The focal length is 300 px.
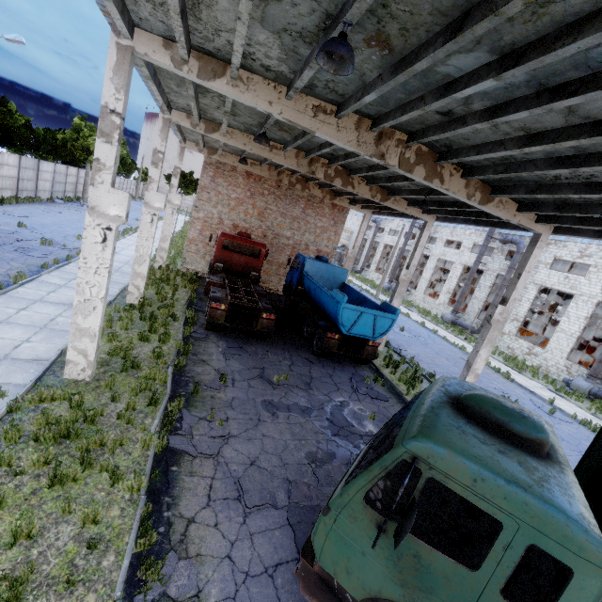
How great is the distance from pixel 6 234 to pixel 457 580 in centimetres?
2330

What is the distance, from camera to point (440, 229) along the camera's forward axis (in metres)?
40.2

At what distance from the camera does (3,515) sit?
451 cm

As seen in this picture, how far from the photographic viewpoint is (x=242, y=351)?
12.0 m

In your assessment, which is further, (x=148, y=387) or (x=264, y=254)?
(x=264, y=254)

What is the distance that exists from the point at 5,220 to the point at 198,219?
1216 cm

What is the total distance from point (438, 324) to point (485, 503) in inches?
1282

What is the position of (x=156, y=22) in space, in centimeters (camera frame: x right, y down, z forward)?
(-268, -518, 559)

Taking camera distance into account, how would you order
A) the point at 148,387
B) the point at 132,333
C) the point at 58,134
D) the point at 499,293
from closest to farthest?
the point at 148,387 < the point at 132,333 < the point at 499,293 < the point at 58,134

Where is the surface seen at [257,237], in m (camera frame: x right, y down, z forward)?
(-3.10, -4.50, 21.34)

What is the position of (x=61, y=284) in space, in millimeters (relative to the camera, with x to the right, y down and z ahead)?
(-10146, -698, 12758)

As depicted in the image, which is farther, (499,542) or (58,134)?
(58,134)

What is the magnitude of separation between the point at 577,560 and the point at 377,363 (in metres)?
13.1

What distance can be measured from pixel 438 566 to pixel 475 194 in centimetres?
936

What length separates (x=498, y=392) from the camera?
55.6 ft

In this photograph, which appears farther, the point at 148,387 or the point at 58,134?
the point at 58,134

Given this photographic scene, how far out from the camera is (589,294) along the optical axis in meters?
23.8

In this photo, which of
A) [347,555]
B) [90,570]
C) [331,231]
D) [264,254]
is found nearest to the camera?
[347,555]

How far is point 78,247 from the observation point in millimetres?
18328

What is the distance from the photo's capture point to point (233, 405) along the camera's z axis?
864 cm

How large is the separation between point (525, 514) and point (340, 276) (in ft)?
52.0

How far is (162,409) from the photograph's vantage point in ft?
24.3

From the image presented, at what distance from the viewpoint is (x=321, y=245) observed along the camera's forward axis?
22.8 meters
